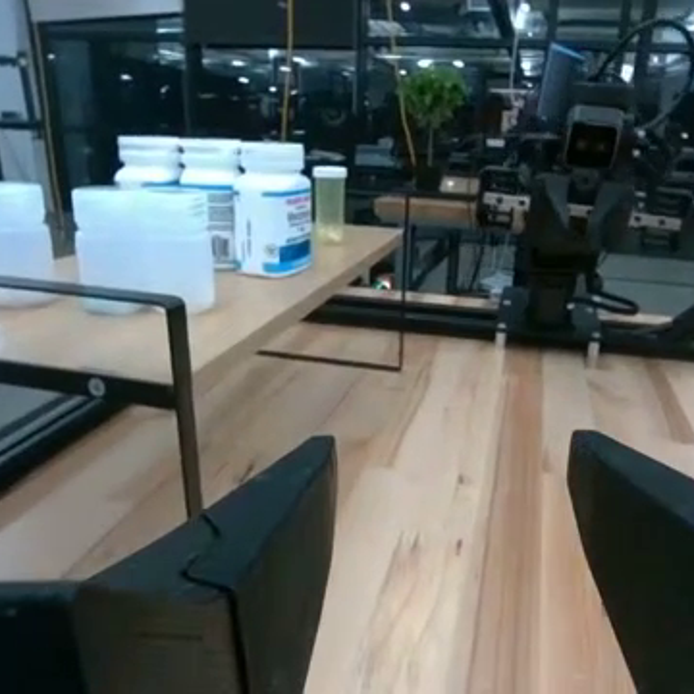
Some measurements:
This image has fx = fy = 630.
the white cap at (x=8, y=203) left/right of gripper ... Left
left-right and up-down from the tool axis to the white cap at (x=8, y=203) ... Left 0.203 metres, up 0.021 metres
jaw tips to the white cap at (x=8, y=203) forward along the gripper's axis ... 0.218 metres
